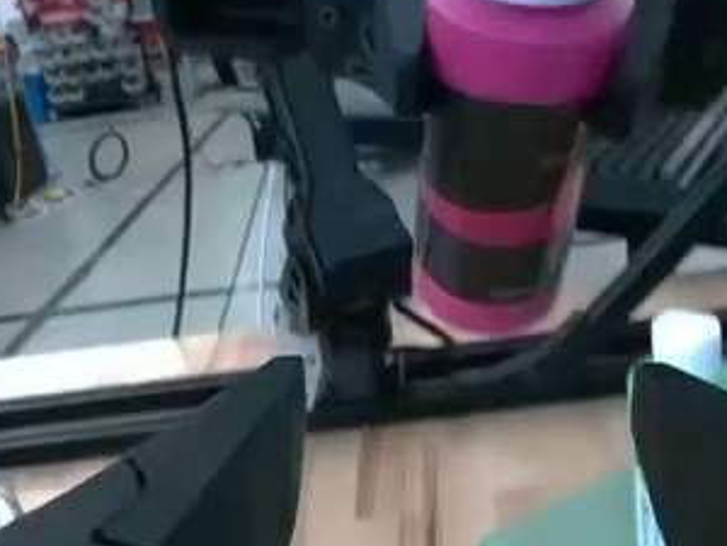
Is point x=510, y=370 nearer the camera than point x=481, y=105, or is it the reverse?

The closer one is point x=481, y=105.

What's the distance from my viewpoint to the bottle located at x=519, y=103?

It's 0.119 metres away.

is point x=296, y=127 behind point x=573, y=190 depth-wise

Yes

Give me the depth of point x=122, y=6.

Its depth is about 5.391 metres.

Point x=408, y=32 is how far from the camera?

It's roughly 0.126 metres from the lens.

